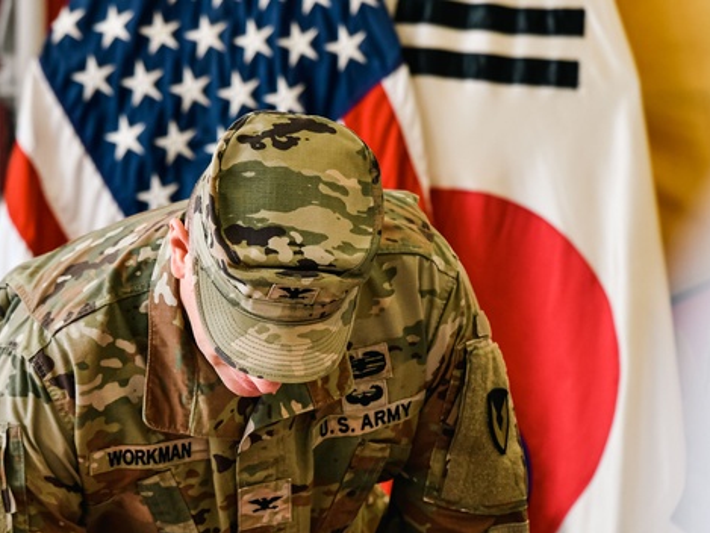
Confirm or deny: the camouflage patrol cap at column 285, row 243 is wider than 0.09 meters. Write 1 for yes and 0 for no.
1
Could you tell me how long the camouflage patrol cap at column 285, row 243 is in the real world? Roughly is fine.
Approximately 23 centimeters
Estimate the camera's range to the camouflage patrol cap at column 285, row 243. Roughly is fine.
Approximately 221 centimeters
